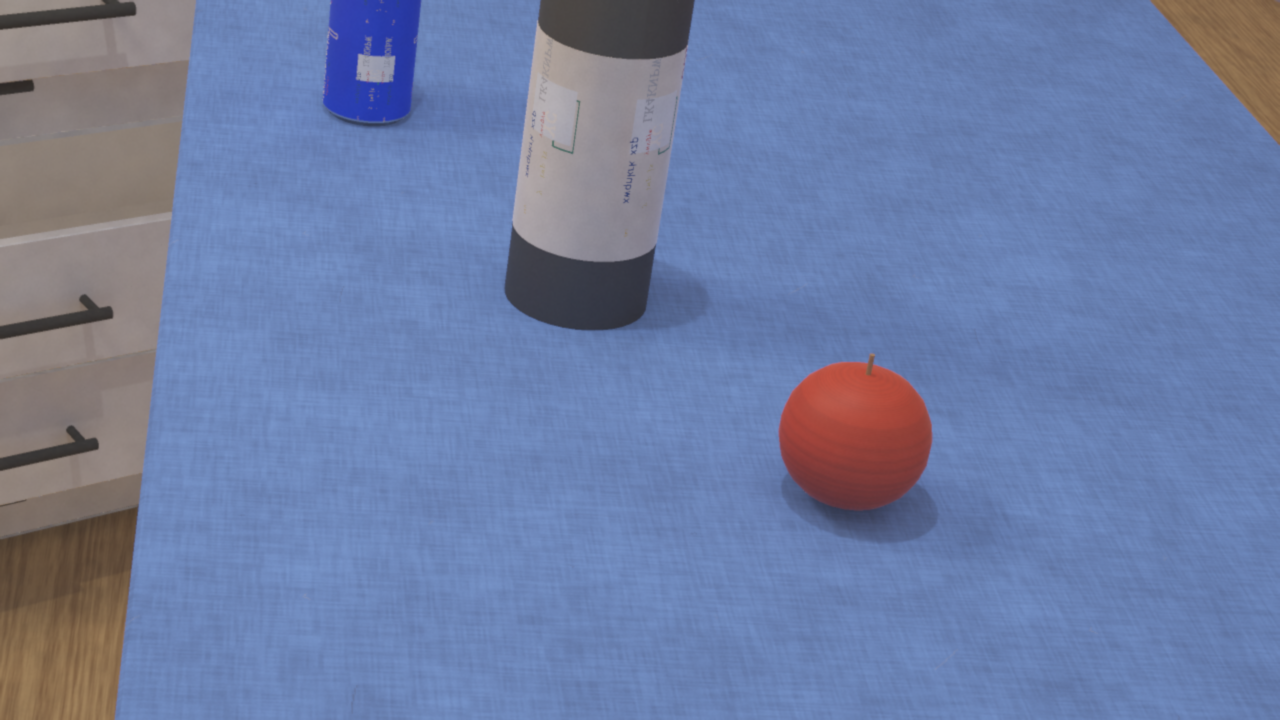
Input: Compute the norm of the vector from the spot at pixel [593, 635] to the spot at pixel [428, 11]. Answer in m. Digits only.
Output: 0.72
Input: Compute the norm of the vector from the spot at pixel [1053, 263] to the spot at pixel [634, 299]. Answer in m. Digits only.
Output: 0.29
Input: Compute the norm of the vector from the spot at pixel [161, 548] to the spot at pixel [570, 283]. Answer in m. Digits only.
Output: 0.29
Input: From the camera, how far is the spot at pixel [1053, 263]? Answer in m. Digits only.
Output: 1.36
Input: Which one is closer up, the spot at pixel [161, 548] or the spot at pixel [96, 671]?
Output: spot at pixel [161, 548]
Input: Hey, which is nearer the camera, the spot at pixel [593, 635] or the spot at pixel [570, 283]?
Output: spot at pixel [593, 635]
